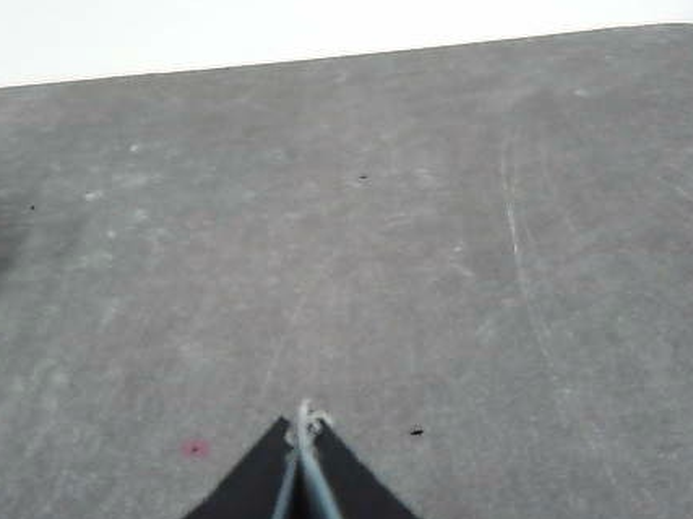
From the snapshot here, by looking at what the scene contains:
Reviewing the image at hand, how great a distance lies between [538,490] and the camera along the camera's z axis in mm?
264

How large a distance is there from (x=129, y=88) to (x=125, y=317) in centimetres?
39.5

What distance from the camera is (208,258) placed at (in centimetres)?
41.7

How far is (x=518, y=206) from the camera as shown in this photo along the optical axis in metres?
0.448

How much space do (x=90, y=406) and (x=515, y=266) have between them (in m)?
0.224

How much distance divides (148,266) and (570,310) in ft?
0.745

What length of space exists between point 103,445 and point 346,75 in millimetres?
480

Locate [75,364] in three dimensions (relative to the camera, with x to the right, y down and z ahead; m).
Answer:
(-0.128, 0.049, 0.338)

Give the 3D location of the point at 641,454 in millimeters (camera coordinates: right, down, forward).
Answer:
(109, 73, 276)

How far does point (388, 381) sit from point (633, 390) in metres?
0.100

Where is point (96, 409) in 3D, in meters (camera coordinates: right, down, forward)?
(-0.109, 0.065, 0.311)

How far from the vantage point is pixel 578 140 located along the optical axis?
525 mm

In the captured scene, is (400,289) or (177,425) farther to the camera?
(400,289)

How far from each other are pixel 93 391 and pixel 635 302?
257 mm

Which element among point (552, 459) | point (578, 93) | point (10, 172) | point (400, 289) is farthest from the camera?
point (578, 93)

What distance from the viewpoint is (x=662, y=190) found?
0.454 metres

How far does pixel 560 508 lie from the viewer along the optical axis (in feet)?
0.845

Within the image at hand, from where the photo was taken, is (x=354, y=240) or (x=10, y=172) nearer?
(x=354, y=240)

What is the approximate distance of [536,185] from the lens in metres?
0.469

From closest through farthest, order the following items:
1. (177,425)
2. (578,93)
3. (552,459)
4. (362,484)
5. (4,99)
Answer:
(362,484), (552,459), (177,425), (578,93), (4,99)

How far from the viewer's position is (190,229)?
44.7 cm

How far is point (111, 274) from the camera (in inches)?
15.97

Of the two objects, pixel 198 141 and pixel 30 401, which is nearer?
pixel 30 401
